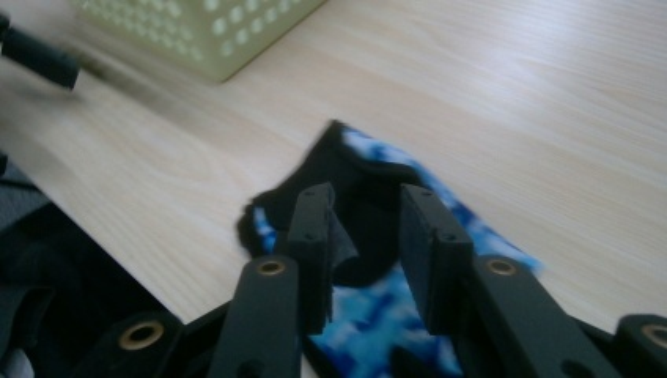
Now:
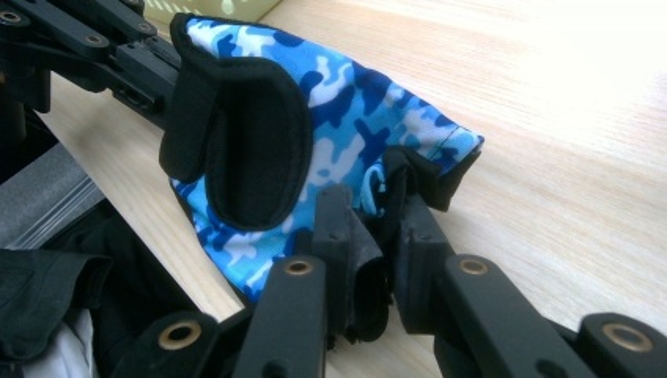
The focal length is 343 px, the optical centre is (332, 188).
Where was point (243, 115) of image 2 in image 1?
moved
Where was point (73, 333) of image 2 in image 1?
[4, 377]
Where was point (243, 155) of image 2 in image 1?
moved
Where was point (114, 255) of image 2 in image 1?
[55, 285]
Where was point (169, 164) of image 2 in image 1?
moved
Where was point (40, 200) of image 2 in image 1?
out of view
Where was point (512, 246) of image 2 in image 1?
hidden
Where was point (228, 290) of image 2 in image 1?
hidden
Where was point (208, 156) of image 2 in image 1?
moved
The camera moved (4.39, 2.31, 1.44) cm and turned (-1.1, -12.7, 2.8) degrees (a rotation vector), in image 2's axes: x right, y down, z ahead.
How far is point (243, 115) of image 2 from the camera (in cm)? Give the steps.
Same point in image 1: it moved, so can't triangulate
Depth by eye ≈ 10.3 cm
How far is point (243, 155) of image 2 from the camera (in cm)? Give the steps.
Same point in image 1: it moved, so can't triangulate
Depth by eye ≈ 10.3 cm
